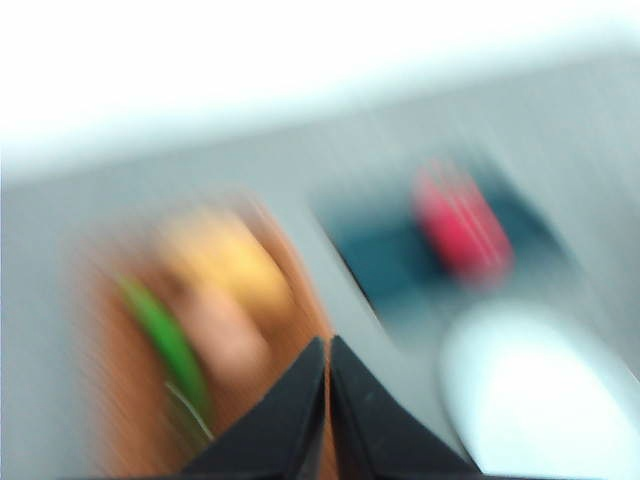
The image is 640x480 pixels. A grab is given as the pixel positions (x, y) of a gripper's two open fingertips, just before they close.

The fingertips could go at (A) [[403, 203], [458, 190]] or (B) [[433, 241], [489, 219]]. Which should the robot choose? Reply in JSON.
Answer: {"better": "B", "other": "slips"}

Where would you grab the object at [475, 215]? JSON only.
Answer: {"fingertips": [[422, 214], [492, 228]]}

